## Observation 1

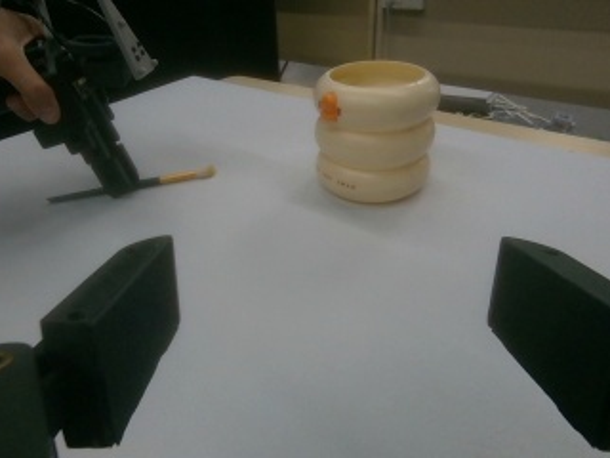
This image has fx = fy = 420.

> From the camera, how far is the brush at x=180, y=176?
0.416 meters
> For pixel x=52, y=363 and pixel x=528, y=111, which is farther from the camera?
Pixel x=528, y=111
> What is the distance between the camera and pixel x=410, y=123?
0.322 meters
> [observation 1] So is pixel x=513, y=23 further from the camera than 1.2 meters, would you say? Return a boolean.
True
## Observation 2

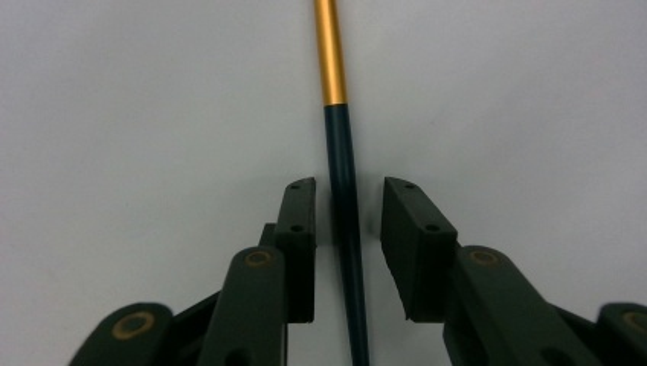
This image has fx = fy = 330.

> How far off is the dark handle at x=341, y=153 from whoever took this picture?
0.110 meters
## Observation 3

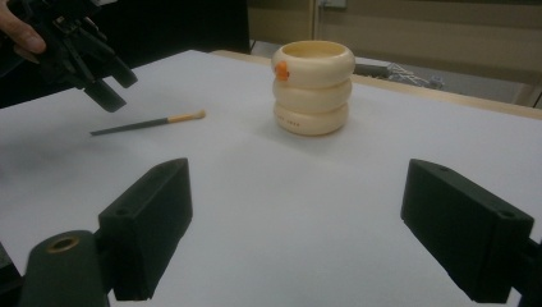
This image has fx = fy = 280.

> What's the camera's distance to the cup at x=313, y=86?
0.323 meters
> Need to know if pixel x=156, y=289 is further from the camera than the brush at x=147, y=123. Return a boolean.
False
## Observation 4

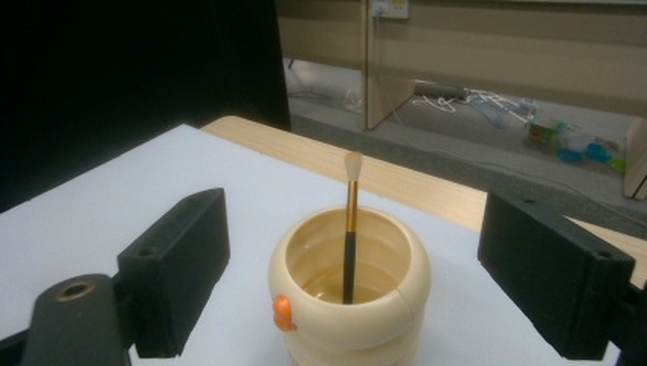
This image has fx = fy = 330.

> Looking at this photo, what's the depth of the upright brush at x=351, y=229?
0.233 meters
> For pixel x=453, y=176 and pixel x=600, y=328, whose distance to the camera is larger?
Pixel x=453, y=176
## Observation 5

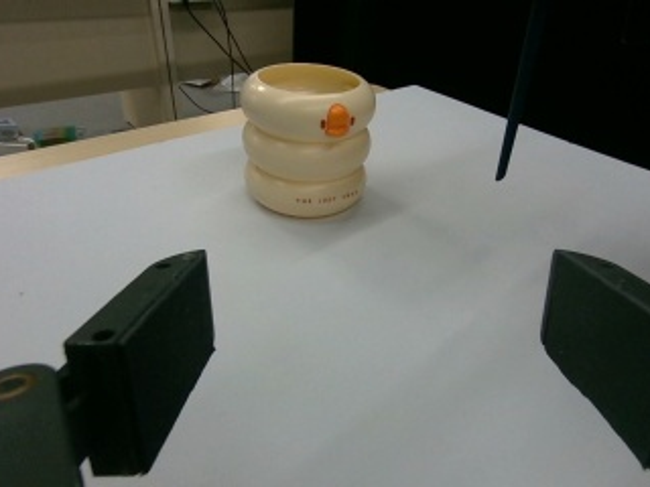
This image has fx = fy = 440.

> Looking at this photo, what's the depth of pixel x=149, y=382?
0.074 meters
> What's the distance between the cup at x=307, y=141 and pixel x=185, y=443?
0.207 meters
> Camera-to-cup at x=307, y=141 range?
0.317 meters
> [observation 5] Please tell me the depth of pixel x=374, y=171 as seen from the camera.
0.435 meters
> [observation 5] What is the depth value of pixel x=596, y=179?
0.449 meters
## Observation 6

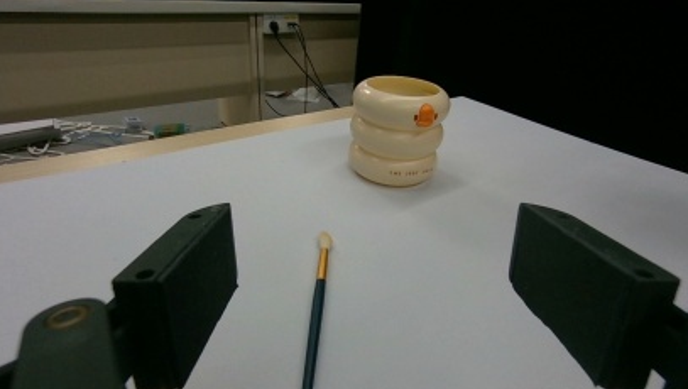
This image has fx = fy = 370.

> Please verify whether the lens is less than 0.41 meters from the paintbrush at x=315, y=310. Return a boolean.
True
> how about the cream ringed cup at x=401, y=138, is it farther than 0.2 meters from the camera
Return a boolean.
True
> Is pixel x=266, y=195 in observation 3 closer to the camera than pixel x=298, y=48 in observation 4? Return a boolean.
True
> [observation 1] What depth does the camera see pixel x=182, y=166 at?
0.444 meters
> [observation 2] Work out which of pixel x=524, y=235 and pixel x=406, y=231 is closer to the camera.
Pixel x=406, y=231
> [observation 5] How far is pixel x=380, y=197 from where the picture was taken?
0.395 meters
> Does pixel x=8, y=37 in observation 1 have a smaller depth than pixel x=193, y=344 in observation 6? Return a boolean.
False
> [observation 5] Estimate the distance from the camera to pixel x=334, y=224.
0.357 meters
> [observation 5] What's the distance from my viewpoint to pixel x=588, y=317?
0.085 meters
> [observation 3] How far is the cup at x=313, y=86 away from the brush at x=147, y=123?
0.251 meters
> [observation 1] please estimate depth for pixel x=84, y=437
0.068 meters
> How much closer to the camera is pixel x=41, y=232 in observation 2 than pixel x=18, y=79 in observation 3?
0.836 meters
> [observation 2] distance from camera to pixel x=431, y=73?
0.111 meters
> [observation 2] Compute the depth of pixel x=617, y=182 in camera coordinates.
0.116 meters
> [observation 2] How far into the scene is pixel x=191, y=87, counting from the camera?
0.111 meters
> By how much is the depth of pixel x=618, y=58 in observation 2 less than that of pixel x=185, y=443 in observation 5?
0.096 meters
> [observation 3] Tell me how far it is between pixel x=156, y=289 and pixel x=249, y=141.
0.207 meters
